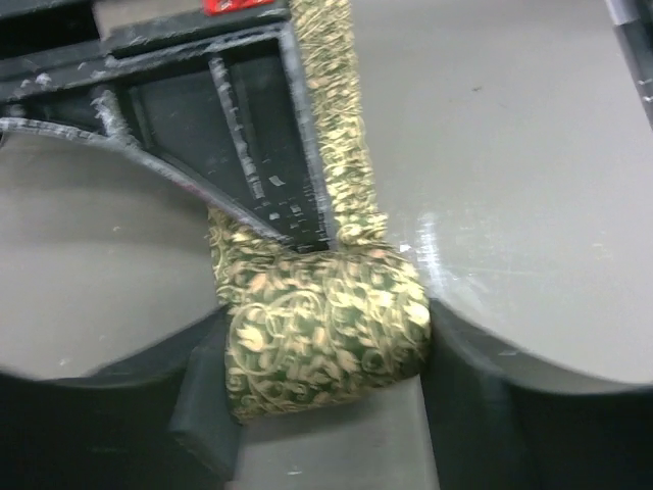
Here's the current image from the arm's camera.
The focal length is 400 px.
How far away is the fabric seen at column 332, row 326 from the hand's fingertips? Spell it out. Four centimetres.
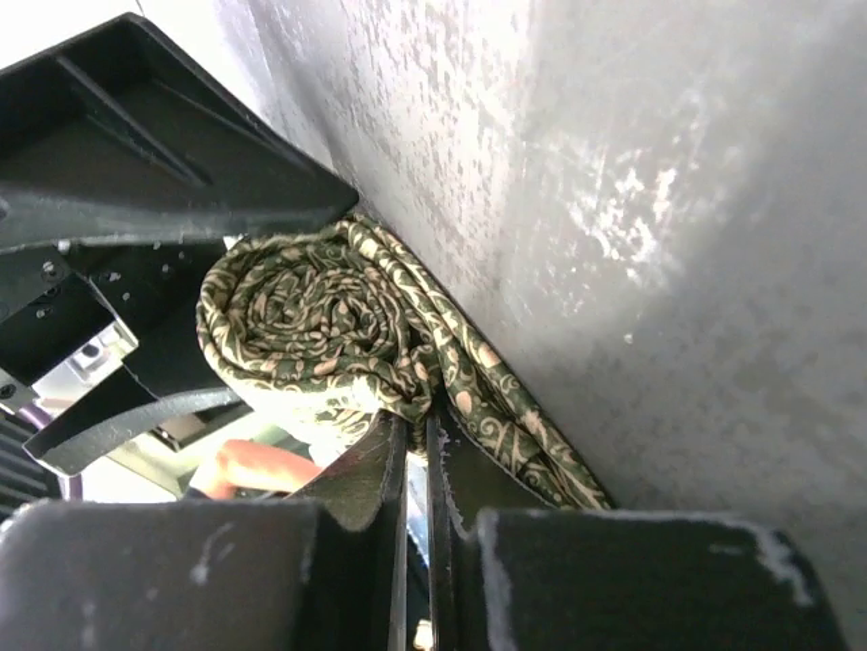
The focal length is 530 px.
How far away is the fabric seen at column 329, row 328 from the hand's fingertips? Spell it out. Four centimetres.
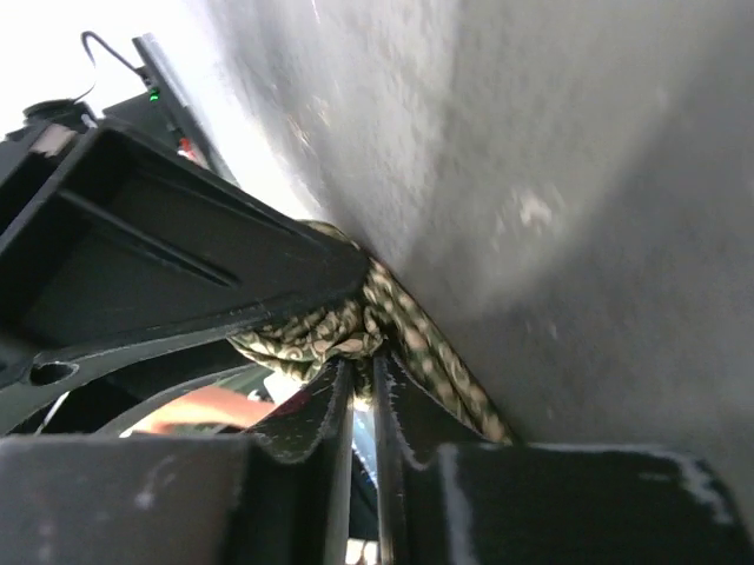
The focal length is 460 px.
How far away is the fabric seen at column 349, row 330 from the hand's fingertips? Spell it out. Two centimetres.
